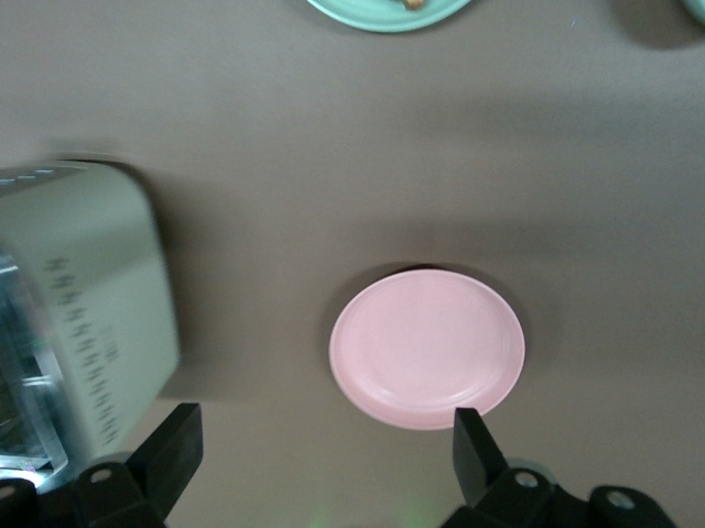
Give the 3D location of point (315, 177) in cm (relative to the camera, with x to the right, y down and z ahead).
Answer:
(-3.8, -8.5, 39.8)

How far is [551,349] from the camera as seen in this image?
1.496 ft

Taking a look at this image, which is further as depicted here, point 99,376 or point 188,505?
point 188,505

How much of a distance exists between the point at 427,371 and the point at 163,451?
0.38m

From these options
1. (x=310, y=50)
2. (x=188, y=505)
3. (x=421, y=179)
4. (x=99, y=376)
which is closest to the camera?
(x=99, y=376)

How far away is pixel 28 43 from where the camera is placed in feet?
1.21

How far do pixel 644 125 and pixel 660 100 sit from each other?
0.02 meters

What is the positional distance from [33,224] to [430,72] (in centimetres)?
31.7

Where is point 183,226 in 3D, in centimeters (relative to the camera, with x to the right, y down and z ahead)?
(-17.3, -4.3, 42.7)

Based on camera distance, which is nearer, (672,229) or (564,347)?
(672,229)

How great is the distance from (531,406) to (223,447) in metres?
0.39

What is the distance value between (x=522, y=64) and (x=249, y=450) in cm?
52.6

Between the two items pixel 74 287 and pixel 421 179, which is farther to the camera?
pixel 421 179

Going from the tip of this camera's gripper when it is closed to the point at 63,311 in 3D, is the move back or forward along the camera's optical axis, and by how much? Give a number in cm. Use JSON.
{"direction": "forward", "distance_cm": 13.0}

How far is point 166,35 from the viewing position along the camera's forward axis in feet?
1.17

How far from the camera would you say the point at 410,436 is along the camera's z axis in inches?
20.47

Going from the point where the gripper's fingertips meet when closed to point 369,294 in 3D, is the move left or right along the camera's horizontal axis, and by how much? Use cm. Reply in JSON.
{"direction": "right", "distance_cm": 2.4}

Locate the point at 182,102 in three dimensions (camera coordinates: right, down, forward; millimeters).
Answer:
(-155, -148, 379)

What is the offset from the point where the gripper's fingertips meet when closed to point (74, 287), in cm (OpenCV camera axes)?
(-19.2, -4.9, 14.0)

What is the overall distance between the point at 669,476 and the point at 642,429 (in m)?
0.09

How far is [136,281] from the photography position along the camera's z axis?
378mm

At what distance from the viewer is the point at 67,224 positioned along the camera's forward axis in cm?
30.7

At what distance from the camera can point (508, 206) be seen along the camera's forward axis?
39.6 cm

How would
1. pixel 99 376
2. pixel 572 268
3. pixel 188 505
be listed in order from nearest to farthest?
pixel 99 376 < pixel 572 268 < pixel 188 505

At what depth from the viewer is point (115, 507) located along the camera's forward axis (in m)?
0.09

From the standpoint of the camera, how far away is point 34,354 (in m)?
0.28

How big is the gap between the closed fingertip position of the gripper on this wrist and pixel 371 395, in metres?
0.33
